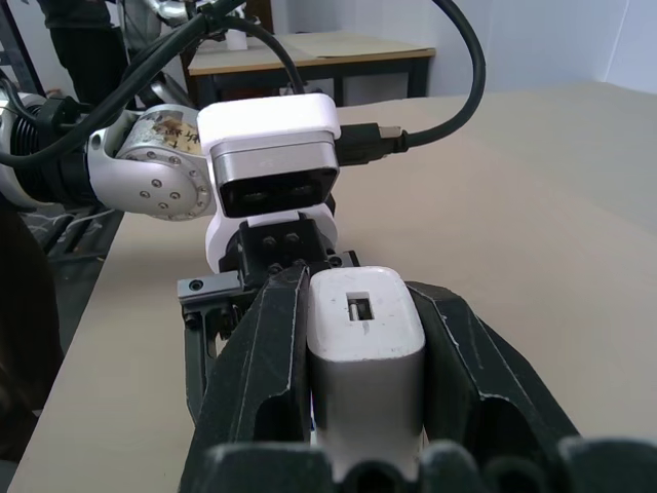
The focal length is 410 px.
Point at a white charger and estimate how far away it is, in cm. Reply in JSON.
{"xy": [365, 334], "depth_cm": 7.7}
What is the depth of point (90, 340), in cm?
23.1
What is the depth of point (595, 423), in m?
0.178
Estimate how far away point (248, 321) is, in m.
0.073
